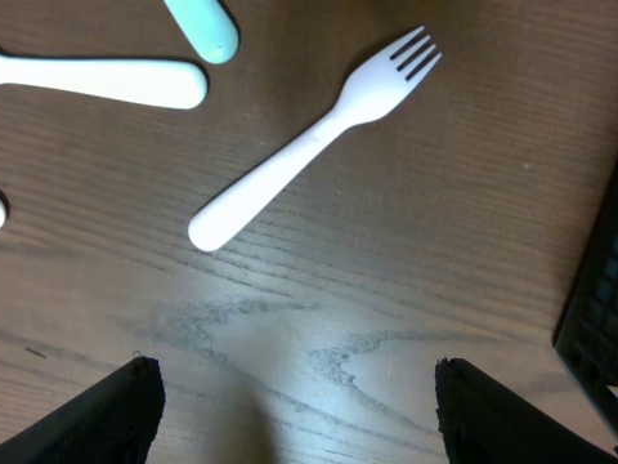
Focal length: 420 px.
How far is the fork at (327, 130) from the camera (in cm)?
21.6
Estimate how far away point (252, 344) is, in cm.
25.0
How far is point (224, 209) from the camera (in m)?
0.23
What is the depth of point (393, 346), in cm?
24.7
